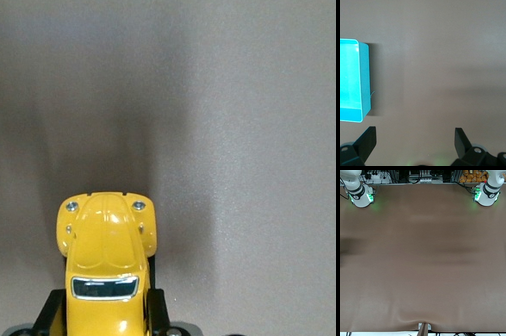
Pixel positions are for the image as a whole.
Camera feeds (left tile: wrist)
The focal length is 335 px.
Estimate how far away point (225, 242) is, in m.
0.168
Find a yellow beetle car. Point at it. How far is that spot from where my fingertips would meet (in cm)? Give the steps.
Where the fingertips would meet: at (107, 305), depth ~ 16.4 cm
Yellow beetle car: at (106, 287), depth ~ 13.3 cm
Forward = object depth - fingertip depth = 13.3 - 16.4 = -3.1 cm
Right of the fingertips ~ 0.2 cm
Down from the fingertips ~ -1.9 cm
Total distance = sqrt(forward**2 + right**2 + down**2) = sqrt((-3.1)**2 + 0.2**2 + (-1.9)**2) = 3.6 cm
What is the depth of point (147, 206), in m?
0.151
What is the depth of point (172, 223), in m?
0.168
